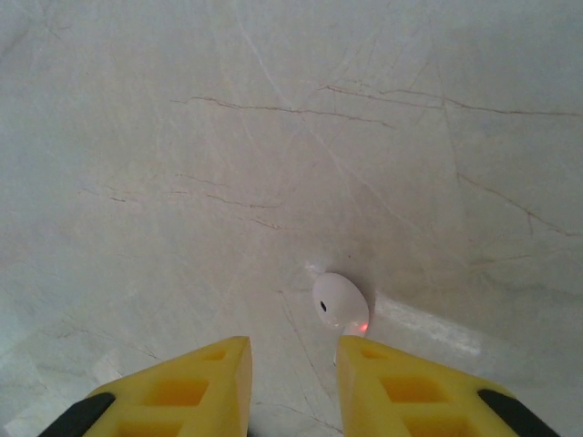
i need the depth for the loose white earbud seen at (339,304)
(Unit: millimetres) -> 109 millimetres
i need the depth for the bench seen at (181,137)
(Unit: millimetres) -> 122 millimetres
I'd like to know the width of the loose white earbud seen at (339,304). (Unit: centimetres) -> 1.8 centimetres
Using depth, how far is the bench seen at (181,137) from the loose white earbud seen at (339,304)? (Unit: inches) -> 3.0 inches
